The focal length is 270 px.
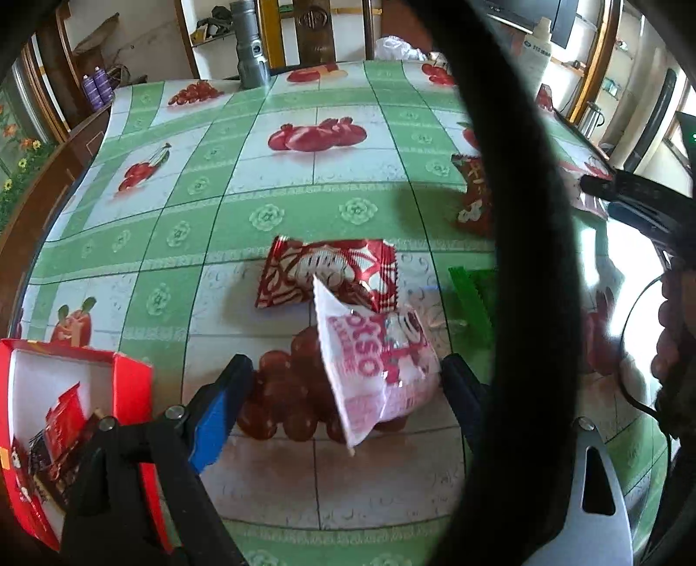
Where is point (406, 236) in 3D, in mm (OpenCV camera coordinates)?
(36, -30, 153)

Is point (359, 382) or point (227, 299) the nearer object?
point (359, 382)

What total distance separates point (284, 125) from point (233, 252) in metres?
0.156

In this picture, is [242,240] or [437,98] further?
[437,98]

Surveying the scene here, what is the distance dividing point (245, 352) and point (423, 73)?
436 mm

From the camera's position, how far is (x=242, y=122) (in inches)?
9.24

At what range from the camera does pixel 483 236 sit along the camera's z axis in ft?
0.503

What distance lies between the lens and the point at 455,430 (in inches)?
4.06

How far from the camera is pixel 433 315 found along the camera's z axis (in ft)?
0.426

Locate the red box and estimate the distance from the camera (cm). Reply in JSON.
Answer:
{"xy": [130, 392], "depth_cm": 8.8}

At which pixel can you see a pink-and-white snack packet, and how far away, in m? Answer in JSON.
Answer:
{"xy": [373, 361], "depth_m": 0.094}

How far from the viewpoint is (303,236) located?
0.154 meters

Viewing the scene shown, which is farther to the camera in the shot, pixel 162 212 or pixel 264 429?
pixel 162 212

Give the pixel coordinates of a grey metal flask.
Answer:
(247, 47)

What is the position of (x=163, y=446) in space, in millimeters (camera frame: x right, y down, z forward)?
(-52, 45, 53)

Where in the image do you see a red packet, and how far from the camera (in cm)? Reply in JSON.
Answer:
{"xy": [473, 196], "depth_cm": 14.7}

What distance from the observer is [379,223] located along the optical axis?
15.8 cm

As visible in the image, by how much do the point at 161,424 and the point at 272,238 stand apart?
0.390ft

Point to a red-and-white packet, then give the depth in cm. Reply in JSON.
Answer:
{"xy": [326, 271], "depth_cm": 11.5}

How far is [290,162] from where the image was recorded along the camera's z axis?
0.629 feet

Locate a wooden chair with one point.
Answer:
(317, 31)

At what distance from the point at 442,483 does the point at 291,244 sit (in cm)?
13.7

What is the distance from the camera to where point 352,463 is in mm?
98
